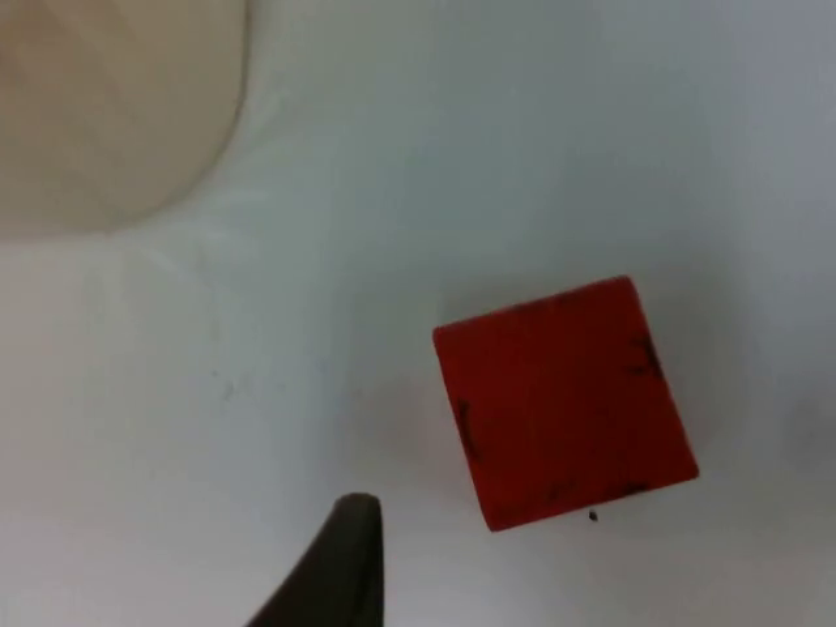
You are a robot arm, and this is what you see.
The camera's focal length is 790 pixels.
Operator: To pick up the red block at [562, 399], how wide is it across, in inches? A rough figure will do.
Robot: 2in.
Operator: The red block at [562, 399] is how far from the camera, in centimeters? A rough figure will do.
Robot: 18cm.
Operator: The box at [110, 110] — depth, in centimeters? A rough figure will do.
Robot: 19cm.
